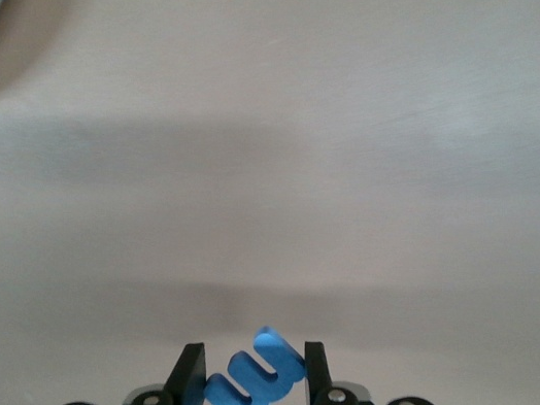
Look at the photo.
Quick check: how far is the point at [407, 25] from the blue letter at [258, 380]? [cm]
about 17.1 centimetres

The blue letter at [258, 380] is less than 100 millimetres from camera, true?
no

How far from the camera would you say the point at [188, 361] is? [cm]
about 13.9 centimetres

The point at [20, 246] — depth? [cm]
about 21.1 centimetres

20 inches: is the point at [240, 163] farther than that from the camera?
no

